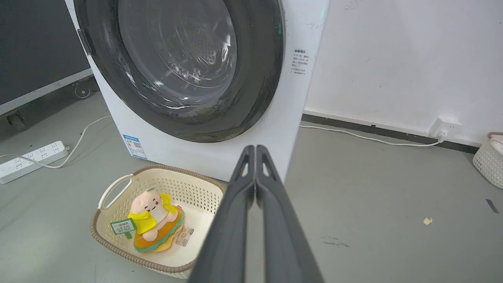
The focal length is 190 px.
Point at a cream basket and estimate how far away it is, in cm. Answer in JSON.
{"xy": [194, 191], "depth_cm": 58.5}
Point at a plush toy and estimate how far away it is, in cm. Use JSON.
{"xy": [158, 217], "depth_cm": 48.6}
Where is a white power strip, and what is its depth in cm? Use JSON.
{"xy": [41, 155], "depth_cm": 74.6}
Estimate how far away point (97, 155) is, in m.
0.80
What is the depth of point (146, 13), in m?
0.44
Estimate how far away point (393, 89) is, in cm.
83.8
